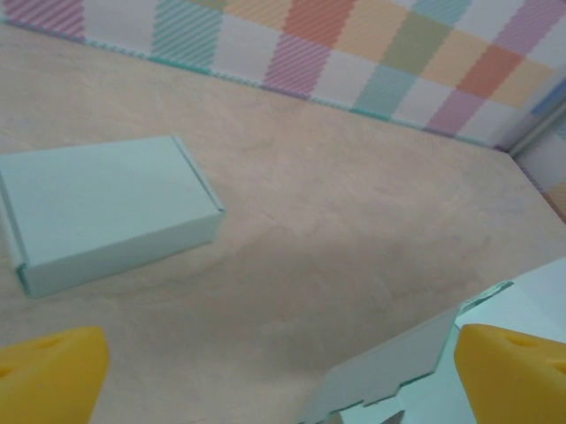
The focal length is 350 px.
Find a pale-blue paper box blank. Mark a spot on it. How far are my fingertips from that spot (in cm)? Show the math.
Where the fingertips would meet: at (280, 344), depth ≈ 9.3 cm
Pale-blue paper box blank: at (95, 211), depth ≈ 25.8 cm
Ahead = object depth - fingertip depth = 25.8 - 9.3 = 16.5 cm
Right of the fingertips ≈ -13.7 cm
Down from the fingertips ≈ -3.6 cm
Total distance = sqrt(ahead^2 + right^2 + down^2) = sqrt(16.5^2 + (-13.7)^2 + (-3.6)^2) = 21.7 cm
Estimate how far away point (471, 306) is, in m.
0.147
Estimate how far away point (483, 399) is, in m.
0.083
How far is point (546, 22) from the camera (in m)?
0.570
